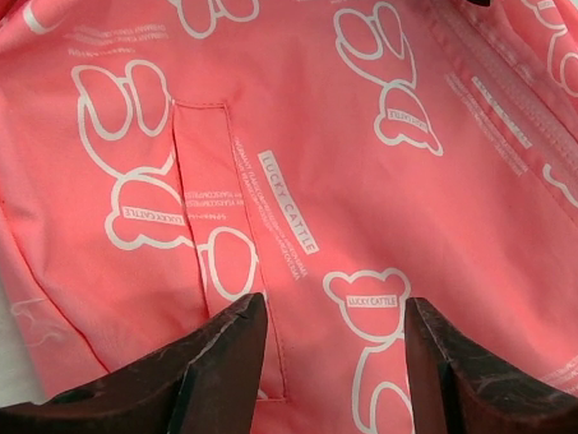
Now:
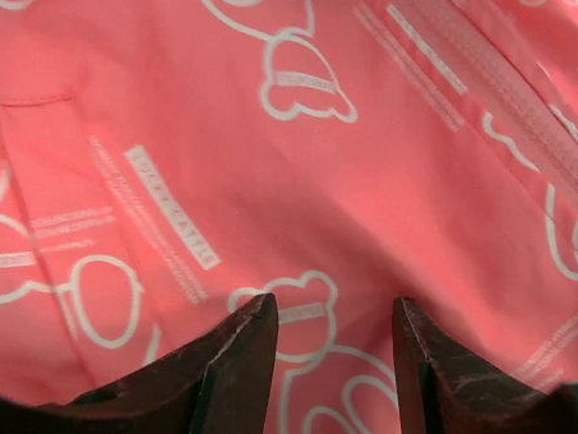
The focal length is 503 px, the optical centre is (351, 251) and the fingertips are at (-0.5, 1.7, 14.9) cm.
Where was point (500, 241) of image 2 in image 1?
[550, 264]
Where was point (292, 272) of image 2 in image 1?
[377, 266]
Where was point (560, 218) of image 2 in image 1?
out of view
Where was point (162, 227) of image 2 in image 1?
[277, 216]
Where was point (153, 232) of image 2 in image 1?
[270, 218]
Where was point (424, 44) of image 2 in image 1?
[499, 108]
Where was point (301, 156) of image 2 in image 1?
[401, 171]
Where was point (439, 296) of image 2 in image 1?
[495, 303]
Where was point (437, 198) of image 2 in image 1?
[497, 222]
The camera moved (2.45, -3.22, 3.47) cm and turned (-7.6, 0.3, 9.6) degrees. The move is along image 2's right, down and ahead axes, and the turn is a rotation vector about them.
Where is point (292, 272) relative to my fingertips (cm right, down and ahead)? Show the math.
Match in image 1: (377, 266)
Lens distortion: small
Corrected for the turn = (377, 266) rotated by (7.6, -0.3, -9.6) degrees = (371, 195)
Parallax in x = 371 - 292 = 79 px
Pixels from centre = 371 - 351 = 20 px
Depth = (focal length * move right - pixels from centre * move ahead) / parallax = (503 * 2.45 - 20 * 3.47) / 79 = (1232.35 - 69.4) / 79 = 1162.95 / 79 = 14.7 cm
Right of the camera = (x - centre x) * depth / focal length = (292 - 351) * 14.7 / 503 = -1.7 cm
Down from the camera = (y - centre y) * depth / focal length = (272 - 251) * 14.7 / 503 = 0.6 cm
Offset = (right, down, depth) - fingertips = (-1.7, 0.6, 14.7) - (-0.5, 1.7, 14.9) = (-1.2, -1.1, -0.2) cm
Would the fingertips close on that exact spot? maybe
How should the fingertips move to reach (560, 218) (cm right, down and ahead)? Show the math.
Match in image 1: out of view, so can't triangulate
Estimated depth ≈ 15.4 cm
Right of the camera = (x - centre x) * depth / focal length = (560 - 351) * 15.4 / 503 = 6.4 cm
Down from the camera = (y - centre y) * depth / focal length = (218 - 251) * 15.4 / 503 = -1.0 cm
Offset = (right, down, depth) - fingertips = (6.4, -1.0, 15.4) - (-0.5, 1.7, 14.9) = (6.9, -2.7, 0.5) cm
Would the fingertips close on that exact spot? no
